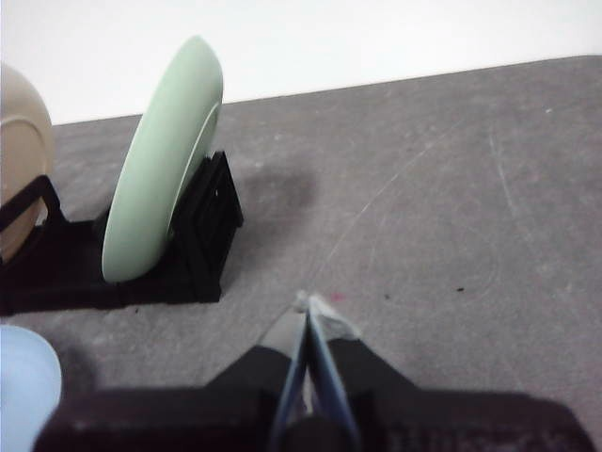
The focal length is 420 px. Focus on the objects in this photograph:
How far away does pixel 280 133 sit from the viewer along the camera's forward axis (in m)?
0.609

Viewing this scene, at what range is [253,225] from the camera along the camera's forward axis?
16.49 inches

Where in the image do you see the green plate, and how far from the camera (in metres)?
(160, 160), 0.248 metres

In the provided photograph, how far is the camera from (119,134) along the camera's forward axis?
703 mm

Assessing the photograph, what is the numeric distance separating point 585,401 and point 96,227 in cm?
33.2

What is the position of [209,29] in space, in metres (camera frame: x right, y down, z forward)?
(-0.164, -0.322, 0.704)

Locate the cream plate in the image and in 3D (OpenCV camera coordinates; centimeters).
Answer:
(19, 142), at (-24.0, -6.8, 35.2)

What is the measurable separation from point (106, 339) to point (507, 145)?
17.47 inches

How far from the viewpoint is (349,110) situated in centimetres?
64.4

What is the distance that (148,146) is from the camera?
24.2 cm

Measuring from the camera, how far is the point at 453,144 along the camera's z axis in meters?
0.501

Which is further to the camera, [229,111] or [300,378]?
[229,111]

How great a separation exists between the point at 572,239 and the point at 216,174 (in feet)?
0.952

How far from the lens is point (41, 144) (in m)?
0.390

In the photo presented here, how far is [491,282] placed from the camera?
31.0 centimetres

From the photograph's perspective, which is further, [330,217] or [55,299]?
[330,217]

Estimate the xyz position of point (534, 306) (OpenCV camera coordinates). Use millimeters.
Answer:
(152, 55, 286)

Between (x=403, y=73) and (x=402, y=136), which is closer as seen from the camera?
(x=402, y=136)

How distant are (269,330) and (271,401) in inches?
1.37
